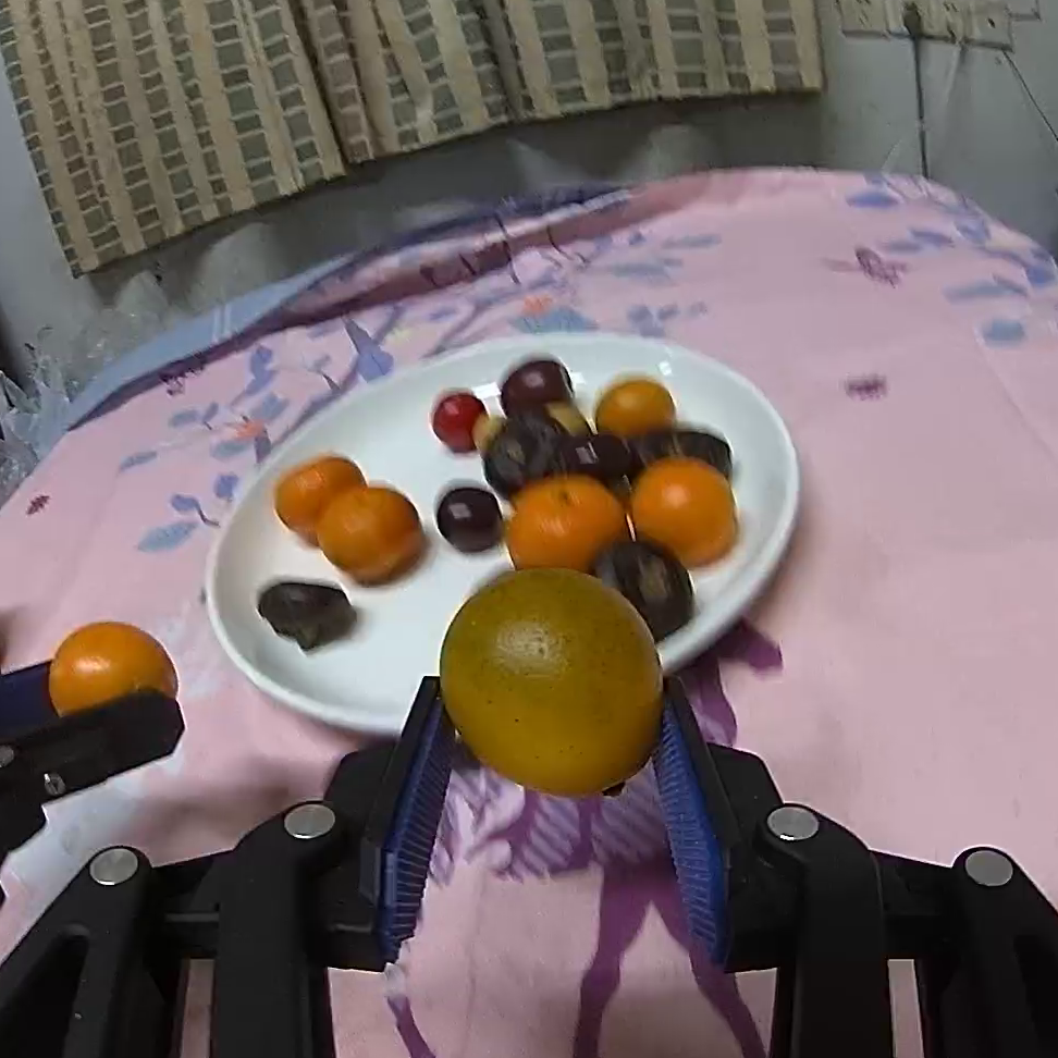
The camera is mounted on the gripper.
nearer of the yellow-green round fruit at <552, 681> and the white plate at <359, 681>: The yellow-green round fruit
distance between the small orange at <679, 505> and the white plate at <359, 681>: 13.4 centimetres
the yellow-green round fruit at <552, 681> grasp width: 3.7 centimetres
